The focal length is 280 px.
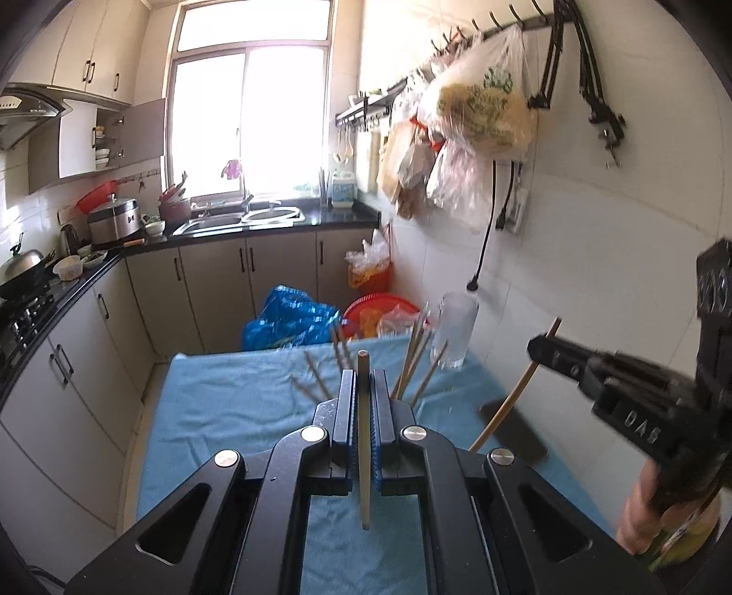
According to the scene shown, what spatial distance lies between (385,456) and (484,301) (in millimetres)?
780

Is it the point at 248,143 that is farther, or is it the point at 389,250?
the point at 248,143

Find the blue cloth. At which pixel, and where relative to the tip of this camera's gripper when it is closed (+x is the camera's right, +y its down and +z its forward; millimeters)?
[229,403], offset (-254, 151, 336)

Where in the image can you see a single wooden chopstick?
(364, 440)

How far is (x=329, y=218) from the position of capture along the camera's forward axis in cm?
151.1

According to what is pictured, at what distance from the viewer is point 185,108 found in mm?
1288

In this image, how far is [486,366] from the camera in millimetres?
781

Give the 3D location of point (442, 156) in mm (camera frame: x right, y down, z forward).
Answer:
(204, -389, 643)

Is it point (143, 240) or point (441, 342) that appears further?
point (143, 240)

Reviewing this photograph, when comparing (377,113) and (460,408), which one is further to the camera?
(377,113)

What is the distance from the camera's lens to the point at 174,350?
4.772 ft

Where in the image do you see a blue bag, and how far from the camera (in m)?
[288,321], 0.948 m

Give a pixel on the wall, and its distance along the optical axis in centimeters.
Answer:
(587, 206), 40.4 centimeters

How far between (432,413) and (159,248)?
1452 millimetres

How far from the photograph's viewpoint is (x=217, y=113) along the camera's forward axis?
4.590ft

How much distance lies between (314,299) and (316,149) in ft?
3.510

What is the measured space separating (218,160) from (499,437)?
6.876 feet

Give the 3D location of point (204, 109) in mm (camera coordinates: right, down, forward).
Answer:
(-1097, -1345, 1348)

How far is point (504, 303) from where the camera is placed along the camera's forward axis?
694 millimetres

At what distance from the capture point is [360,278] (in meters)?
1.329

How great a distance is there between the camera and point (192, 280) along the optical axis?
51.34 inches
